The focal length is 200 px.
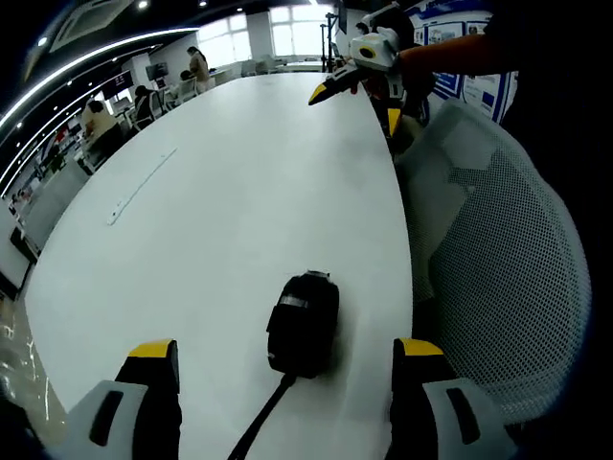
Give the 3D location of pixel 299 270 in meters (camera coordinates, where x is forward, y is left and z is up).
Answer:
(0.242, -0.004, -0.032)

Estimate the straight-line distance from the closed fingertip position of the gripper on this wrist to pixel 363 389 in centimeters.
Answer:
11.7

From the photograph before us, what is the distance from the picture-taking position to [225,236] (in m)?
0.283

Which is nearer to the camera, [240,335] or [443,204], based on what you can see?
[240,335]

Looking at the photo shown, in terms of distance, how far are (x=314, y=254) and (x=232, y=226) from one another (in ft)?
0.427

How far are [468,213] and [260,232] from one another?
286 millimetres

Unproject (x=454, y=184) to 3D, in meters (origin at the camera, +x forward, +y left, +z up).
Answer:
(0.216, -0.228, 0.085)

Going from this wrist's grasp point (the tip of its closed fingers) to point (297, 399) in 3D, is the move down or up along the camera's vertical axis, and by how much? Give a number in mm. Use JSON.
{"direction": "down", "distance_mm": 96}

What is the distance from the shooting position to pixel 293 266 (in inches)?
9.67

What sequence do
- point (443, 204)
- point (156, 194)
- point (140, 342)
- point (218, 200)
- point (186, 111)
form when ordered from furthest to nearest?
point (186, 111) → point (156, 194) → point (218, 200) → point (443, 204) → point (140, 342)

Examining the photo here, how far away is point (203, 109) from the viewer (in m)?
0.768

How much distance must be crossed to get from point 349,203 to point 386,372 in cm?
23.7

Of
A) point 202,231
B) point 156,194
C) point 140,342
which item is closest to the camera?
point 140,342

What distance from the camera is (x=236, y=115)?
0.610 metres

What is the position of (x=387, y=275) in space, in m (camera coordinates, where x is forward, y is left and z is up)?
(0.227, -0.112, -0.038)

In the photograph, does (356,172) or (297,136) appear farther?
(297,136)

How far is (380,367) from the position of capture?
0.168m

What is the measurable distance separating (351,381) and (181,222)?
1.112 feet

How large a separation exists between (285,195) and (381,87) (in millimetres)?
272

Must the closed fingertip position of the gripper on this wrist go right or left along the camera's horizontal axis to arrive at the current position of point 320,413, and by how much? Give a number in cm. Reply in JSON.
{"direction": "right", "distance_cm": 2.1}

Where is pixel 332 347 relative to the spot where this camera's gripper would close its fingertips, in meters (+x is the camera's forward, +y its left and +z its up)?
(0.072, -0.035, -0.048)

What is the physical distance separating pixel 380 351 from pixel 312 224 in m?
0.185

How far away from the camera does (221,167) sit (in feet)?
1.294

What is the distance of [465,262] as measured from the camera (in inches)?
6.89

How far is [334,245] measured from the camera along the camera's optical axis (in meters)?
0.258

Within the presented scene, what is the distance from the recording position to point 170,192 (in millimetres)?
368

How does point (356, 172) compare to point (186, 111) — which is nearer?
point (356, 172)
